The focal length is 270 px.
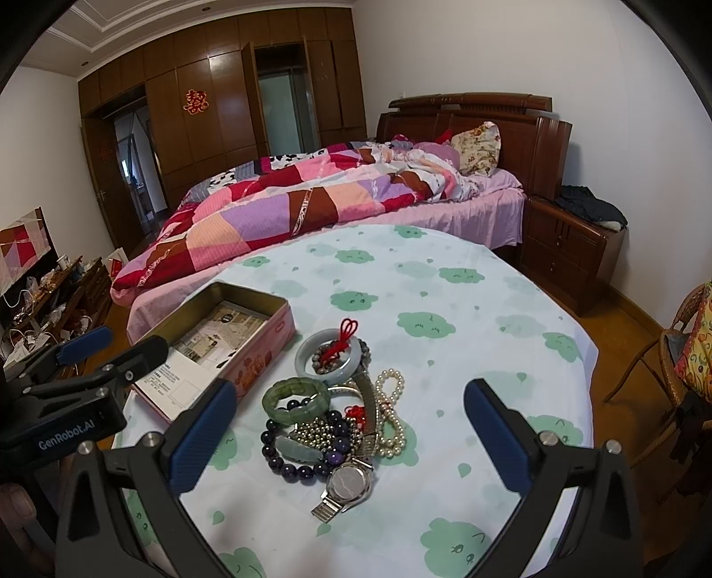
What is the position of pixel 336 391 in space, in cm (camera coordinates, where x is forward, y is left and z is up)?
(26.0, 1.2, -8.7)

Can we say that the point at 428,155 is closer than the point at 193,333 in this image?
No

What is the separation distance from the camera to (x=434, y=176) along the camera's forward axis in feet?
3.718

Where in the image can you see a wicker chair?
[665,366]

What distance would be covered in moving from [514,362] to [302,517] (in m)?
0.251

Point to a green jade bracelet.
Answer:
[296,398]

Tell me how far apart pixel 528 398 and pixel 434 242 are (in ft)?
1.092

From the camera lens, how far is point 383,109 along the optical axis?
101.51 inches

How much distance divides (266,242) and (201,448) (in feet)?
2.982

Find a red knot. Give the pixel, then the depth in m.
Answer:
[332, 354], 0.282 m

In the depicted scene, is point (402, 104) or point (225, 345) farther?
point (402, 104)

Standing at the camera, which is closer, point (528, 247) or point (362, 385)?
point (362, 385)

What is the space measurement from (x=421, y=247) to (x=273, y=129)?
3.874m

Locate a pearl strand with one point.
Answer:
[392, 414]

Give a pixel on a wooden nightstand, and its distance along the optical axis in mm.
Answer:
(574,249), 957 mm

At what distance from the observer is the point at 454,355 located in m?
0.277

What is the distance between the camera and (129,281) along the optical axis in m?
0.766

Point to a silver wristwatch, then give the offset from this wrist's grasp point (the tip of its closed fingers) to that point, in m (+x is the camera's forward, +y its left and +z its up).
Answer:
[349,483], offset (0.043, 0.000, -0.097)

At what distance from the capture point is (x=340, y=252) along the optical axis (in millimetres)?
488

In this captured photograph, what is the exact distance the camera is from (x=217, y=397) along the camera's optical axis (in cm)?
9.0

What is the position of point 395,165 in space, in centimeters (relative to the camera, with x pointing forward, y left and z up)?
(128.2, -24.8, 72.2)

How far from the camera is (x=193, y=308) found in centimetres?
34.9

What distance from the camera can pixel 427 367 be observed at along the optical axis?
0.271 m
